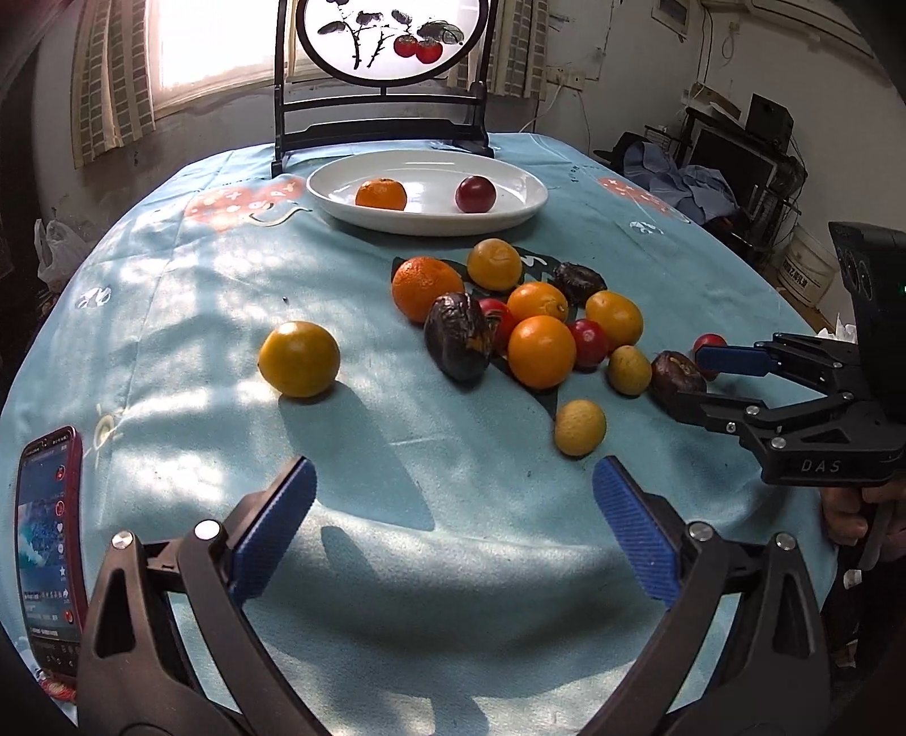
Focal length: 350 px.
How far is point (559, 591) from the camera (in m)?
0.104
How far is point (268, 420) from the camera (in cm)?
15.3
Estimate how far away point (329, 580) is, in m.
0.097
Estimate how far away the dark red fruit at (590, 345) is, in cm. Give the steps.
Real span ≈ 2.9 cm
Endpoints: (585, 318), (595, 368)
Apparent span = √((595 - 585)² + (368 - 318)²) = 51 px
Depth = focal length · real span / apparent span = 350 · 2.9 / 51 = 19.9 cm
